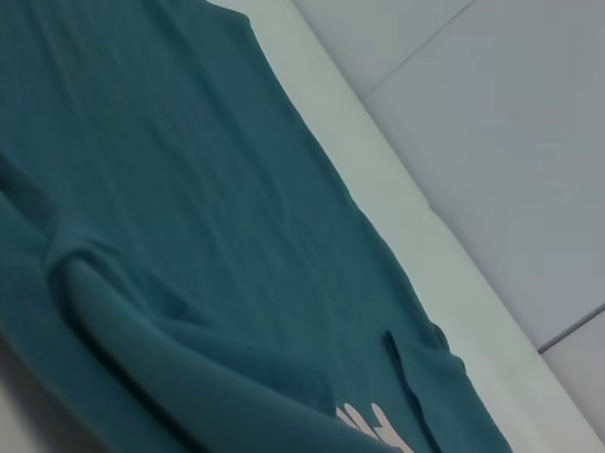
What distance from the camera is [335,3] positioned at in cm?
121.0

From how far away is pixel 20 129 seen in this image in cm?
40.1

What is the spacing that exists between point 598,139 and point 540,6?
17.5 centimetres

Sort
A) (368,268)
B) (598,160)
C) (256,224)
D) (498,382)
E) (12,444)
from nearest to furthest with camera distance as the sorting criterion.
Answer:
1. (12,444)
2. (256,224)
3. (368,268)
4. (498,382)
5. (598,160)

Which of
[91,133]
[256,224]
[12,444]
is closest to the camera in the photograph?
[12,444]

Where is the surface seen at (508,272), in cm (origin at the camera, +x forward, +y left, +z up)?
(101.5, -22.1, -4.9)

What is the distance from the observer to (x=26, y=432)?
0.286 m

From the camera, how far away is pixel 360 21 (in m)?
1.182

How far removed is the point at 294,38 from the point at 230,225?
0.620 metres

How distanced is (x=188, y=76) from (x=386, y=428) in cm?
27.6

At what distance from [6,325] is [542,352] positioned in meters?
0.762

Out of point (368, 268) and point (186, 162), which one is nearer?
point (186, 162)

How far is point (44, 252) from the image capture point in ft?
1.091

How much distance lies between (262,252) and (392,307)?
0.149 m

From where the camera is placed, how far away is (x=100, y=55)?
0.528 metres

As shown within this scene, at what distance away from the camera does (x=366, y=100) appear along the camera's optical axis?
3.789 feet

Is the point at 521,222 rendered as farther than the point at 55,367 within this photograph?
Yes

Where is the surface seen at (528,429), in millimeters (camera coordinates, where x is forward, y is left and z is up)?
(744, -175, -158)

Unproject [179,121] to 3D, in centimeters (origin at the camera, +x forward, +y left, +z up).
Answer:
(55.3, 7.5, 6.4)

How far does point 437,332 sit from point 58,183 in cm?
36.3

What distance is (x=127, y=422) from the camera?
0.316m

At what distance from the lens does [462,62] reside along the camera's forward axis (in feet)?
3.591
